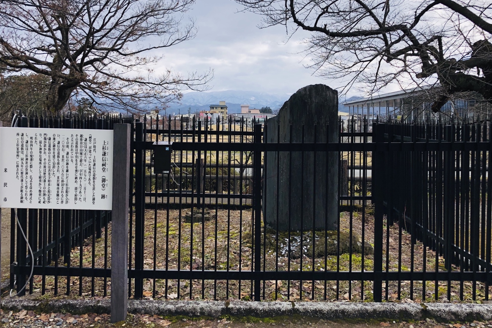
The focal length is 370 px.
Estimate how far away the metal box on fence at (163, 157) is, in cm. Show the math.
Endpoints: (162, 140), (162, 173)
True size ≈ 32.5 cm
Size in pixels = 173 - 140 = 33 px
Depth = focal length × true size / size in pixels = 370 × 32.5 / 33 = 364.4 cm
